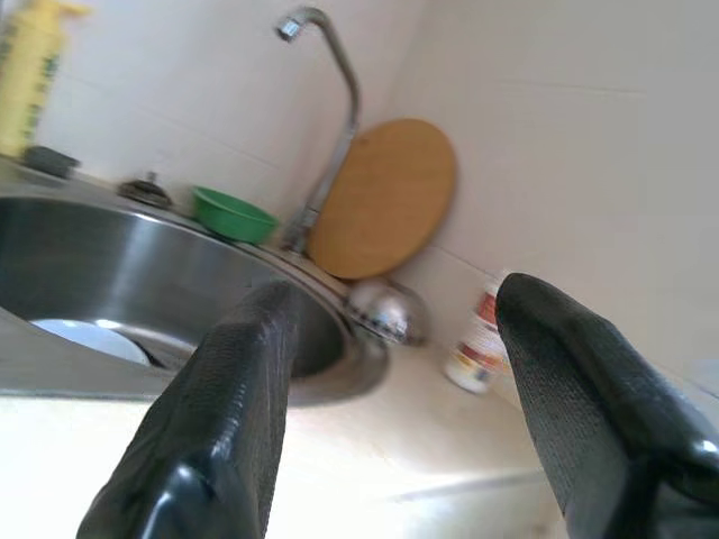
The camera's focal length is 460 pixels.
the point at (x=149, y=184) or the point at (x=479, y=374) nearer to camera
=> The point at (x=479, y=374)
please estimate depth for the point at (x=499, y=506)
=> Approximately 363 mm
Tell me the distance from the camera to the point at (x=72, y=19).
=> Approximately 541 mm
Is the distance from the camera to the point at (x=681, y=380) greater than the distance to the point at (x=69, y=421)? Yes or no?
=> Yes
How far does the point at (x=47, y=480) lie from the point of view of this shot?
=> Approximately 171 mm
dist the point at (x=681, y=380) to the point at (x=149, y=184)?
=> Approximately 681 mm
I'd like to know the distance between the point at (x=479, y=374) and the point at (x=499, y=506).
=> Approximately 152 mm
